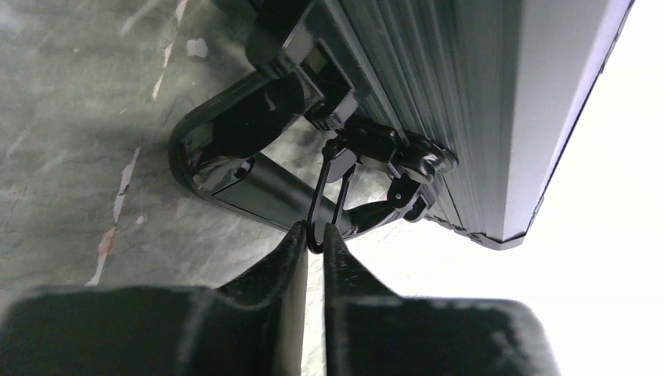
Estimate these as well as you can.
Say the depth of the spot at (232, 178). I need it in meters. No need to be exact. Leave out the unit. 0.11
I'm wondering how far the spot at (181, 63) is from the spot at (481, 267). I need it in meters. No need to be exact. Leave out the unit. 0.62
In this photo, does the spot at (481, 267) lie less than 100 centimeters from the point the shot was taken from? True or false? True
